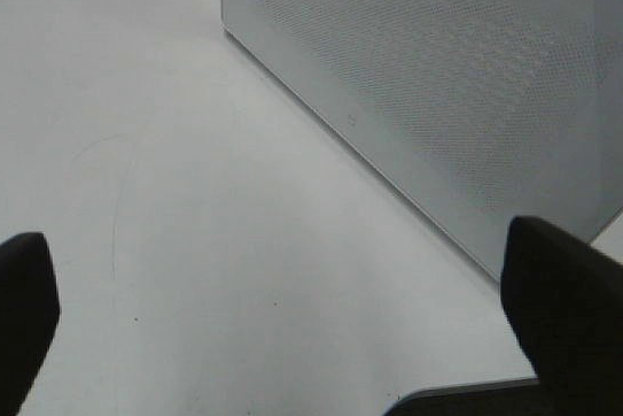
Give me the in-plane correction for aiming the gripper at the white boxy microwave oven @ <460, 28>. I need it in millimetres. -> Jog 101 mm right and 17 mm up.
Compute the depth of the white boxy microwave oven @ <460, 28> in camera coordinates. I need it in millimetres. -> Depth: 311 mm.
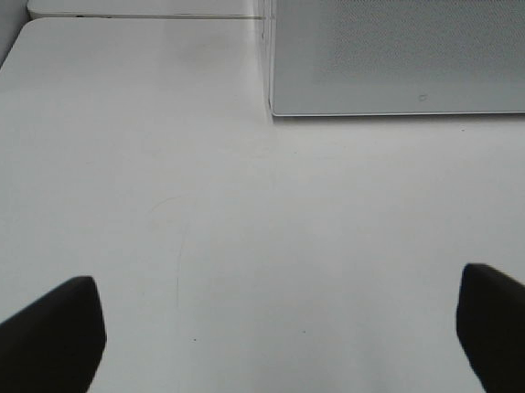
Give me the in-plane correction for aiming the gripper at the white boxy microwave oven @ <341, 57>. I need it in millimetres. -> Jog 67 mm right and 44 mm up.
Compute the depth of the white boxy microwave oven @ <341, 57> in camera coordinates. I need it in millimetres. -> Depth: 467 mm.
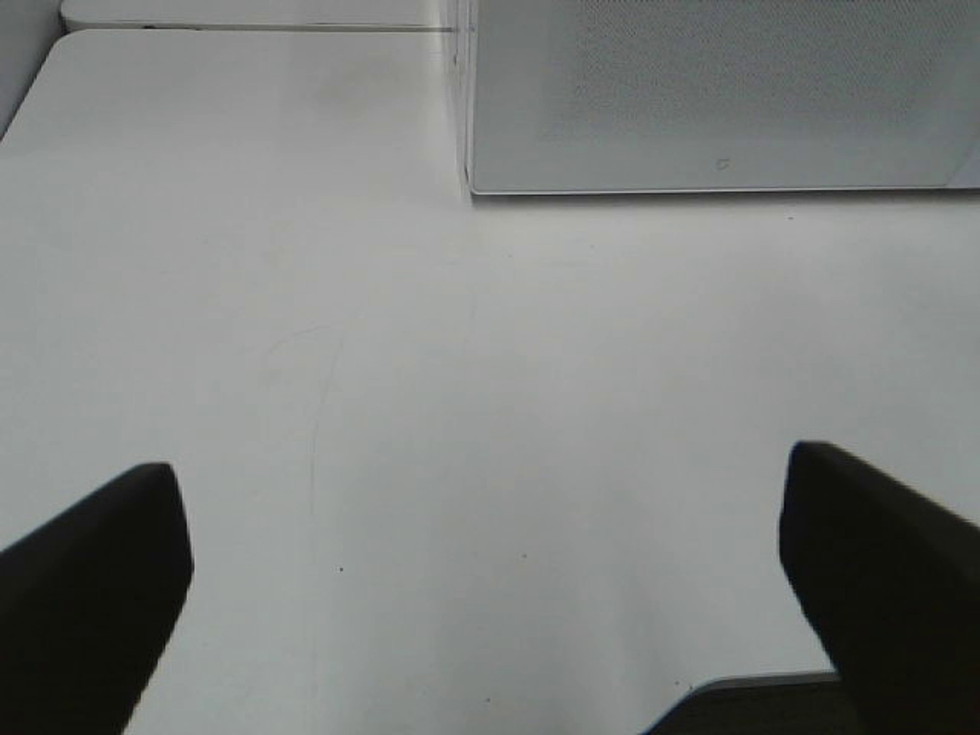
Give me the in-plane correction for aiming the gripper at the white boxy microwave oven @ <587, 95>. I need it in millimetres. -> Jog 68 mm right and 44 mm up.
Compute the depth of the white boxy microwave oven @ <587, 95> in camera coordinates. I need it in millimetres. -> Depth: 475 mm.
